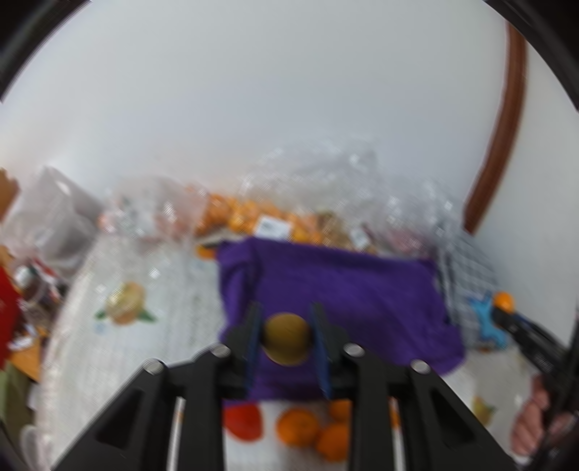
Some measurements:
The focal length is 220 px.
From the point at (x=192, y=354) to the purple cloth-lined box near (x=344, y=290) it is 230 mm.
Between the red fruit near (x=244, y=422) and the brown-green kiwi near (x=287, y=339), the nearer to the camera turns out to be the brown-green kiwi.
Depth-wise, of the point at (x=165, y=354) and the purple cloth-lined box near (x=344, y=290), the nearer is the point at (x=165, y=354).
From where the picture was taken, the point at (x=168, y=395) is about 60 mm away.
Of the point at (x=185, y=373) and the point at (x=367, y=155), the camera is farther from the point at (x=367, y=155).
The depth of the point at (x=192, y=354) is 209 mm.
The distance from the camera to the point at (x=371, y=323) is 287 mm.
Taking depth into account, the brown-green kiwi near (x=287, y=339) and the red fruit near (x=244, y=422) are 145 mm apart.
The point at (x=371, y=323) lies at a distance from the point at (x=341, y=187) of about 256 mm.
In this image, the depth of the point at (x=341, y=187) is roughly 409 mm.
